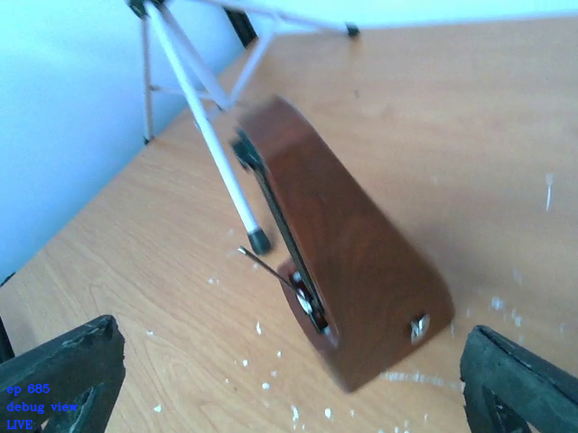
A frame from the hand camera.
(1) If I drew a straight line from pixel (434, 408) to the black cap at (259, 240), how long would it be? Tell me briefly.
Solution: Straight-line distance, pixel (434, 408) to the black cap at (259, 240): 8.3 inches.
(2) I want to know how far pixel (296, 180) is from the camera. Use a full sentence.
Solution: From where the picture was taken, pixel (296, 180) is about 6.2 inches away.
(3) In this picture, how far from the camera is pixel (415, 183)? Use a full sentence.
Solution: The range from the camera to pixel (415, 183) is 13.8 inches.
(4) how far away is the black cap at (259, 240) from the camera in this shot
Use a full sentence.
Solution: The scene depth at the black cap at (259, 240) is 14.4 inches.
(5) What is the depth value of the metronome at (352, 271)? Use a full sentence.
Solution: Seen from the camera, the metronome at (352, 271) lies at a depth of 7.5 inches.
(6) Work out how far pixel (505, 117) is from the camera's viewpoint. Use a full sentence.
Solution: From the viewpoint of this photo, pixel (505, 117) is 14.0 inches away.
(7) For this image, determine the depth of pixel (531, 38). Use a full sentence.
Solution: Seen from the camera, pixel (531, 38) lies at a depth of 16.1 inches.
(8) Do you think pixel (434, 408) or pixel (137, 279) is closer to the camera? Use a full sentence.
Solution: Weighing pixel (434, 408) against pixel (137, 279) for camera distance, the nearer is pixel (434, 408).
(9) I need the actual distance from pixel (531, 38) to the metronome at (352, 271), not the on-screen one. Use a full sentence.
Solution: The actual distance between pixel (531, 38) and the metronome at (352, 271) is close to 16.1 inches.
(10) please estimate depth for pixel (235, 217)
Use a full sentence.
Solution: Seen from the camera, pixel (235, 217) lies at a depth of 17.0 inches.
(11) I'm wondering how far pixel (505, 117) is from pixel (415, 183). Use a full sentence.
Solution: The estimated distance from pixel (505, 117) to pixel (415, 183) is 4.5 inches.
